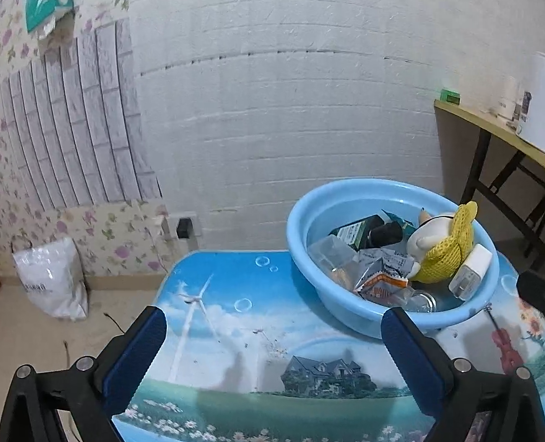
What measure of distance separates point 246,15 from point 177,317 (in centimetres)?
68.3

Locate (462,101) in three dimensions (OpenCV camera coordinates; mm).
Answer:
(622, -403, 610)

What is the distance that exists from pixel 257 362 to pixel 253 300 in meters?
0.085

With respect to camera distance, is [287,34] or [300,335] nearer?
[300,335]

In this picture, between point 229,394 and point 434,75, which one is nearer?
point 229,394

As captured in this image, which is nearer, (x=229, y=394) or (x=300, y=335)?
(x=229, y=394)

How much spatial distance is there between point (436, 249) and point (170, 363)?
0.921 ft

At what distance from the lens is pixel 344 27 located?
0.522m

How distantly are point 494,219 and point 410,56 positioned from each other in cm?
85.6

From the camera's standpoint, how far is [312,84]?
0.617 meters

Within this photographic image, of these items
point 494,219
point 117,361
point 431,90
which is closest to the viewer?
point 117,361

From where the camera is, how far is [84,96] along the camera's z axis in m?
0.569

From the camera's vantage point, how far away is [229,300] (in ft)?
0.991

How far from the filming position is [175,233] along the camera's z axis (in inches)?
34.32

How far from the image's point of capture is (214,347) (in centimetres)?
24.6

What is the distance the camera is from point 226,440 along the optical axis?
0.521 feet

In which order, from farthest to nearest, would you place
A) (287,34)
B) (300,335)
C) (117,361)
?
1. (287,34)
2. (300,335)
3. (117,361)

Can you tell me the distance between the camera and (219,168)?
745 millimetres

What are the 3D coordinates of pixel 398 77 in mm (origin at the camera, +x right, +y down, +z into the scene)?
(358, -418, 592)

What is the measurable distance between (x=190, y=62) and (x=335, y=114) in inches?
16.63

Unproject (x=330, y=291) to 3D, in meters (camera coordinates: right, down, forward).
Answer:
(0.044, 0.054, 0.189)

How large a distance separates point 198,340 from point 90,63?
2.632 feet

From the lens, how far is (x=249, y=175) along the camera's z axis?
762 mm
